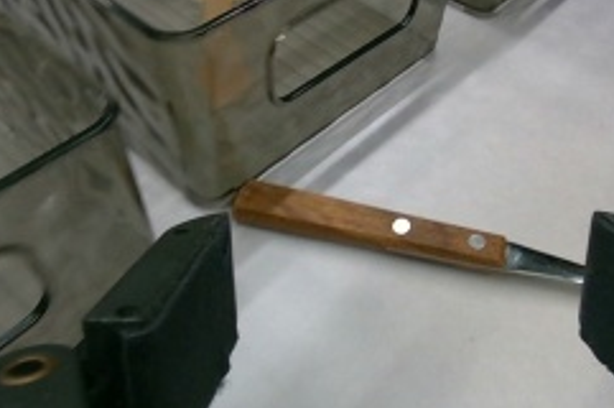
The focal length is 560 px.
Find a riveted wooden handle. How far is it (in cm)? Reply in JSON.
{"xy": [276, 207], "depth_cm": 19.8}
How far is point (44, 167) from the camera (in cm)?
11.8
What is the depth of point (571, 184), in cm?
23.3
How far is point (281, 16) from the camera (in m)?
0.172
